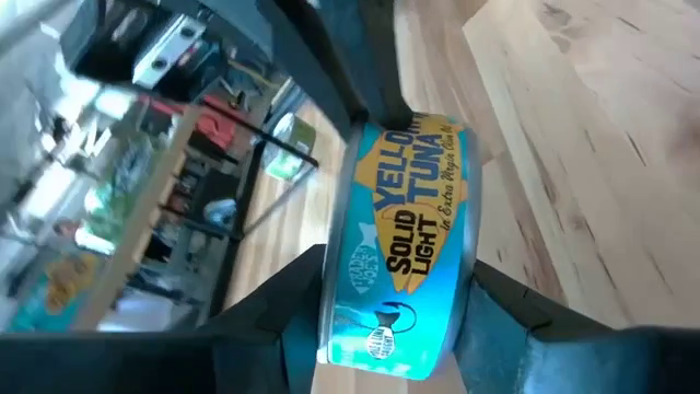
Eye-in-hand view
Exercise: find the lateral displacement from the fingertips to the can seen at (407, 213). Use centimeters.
0.3 cm to the right
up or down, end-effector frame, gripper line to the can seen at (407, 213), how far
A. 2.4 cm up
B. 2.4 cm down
A
